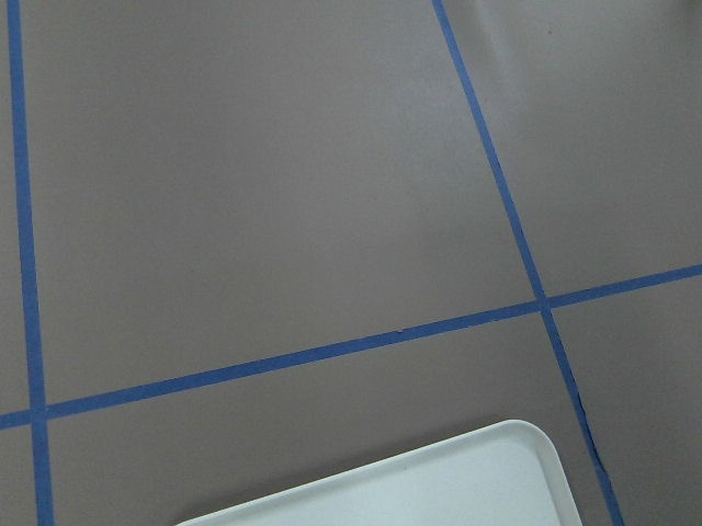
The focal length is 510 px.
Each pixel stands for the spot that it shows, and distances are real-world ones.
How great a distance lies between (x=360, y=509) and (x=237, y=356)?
14.3 cm

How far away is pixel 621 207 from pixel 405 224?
22.0 centimetres

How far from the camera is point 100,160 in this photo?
41.4 cm

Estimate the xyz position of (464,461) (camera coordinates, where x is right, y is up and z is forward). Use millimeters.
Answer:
(87, -151, 391)

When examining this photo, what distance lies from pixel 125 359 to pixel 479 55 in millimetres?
436

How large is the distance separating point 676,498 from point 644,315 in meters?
0.153

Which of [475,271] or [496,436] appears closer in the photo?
[496,436]

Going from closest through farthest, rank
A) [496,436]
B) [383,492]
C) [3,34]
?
1. [383,492]
2. [496,436]
3. [3,34]

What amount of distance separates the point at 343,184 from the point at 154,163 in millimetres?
159

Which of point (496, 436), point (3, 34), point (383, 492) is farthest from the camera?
point (3, 34)

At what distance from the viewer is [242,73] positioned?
0.463 meters

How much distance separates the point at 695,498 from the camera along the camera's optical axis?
41.6 centimetres

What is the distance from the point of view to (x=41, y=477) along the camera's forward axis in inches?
13.34

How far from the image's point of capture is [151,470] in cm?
35.2

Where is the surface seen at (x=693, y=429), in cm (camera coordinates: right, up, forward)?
(29.3, -14.0, 43.5)

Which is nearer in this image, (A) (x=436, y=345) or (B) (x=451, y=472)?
(B) (x=451, y=472)

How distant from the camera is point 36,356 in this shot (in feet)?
1.184

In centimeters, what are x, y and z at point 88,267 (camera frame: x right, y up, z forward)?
(-19.9, -0.1, 38.6)

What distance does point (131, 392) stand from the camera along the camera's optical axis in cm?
36.5

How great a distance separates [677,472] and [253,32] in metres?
0.536

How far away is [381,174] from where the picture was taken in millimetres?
457

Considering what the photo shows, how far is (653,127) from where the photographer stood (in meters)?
0.534

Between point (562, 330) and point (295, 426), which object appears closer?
point (295, 426)
